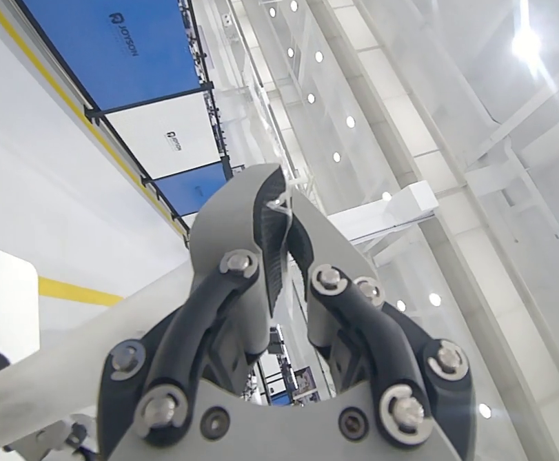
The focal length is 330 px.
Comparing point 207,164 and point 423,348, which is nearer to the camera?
point 423,348

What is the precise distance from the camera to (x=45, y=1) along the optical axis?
71.98 inches

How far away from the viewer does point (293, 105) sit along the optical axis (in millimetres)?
7419

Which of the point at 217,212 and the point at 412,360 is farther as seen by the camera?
the point at 217,212

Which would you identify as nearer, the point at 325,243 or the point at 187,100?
the point at 325,243

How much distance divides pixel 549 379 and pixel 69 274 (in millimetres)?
5700

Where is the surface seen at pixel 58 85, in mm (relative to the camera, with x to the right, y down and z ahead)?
(-1645, -1068, 2313)

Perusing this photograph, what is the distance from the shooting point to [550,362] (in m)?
4.43

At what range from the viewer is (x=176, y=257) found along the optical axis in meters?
4.94

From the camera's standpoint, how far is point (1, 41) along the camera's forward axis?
1.72 m

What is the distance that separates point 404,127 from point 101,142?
14.854ft

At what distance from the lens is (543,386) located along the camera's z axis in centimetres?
435.4

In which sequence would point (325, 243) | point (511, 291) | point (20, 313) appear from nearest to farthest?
1. point (325, 243)
2. point (20, 313)
3. point (511, 291)

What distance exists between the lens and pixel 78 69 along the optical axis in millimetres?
2337

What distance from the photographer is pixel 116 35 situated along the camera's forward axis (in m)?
2.16

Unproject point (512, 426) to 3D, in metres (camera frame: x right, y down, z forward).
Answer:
(3.373, 2.875, 4.815)

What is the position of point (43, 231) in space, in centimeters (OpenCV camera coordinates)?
(-130.7, 1.0, 181.7)

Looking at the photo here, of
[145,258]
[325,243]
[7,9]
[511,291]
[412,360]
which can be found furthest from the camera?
[511,291]

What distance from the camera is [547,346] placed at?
4471 mm

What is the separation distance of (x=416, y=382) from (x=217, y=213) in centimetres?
7.0

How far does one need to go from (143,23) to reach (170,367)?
2710mm

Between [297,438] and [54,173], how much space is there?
2.50 metres

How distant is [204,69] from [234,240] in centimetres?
300.5
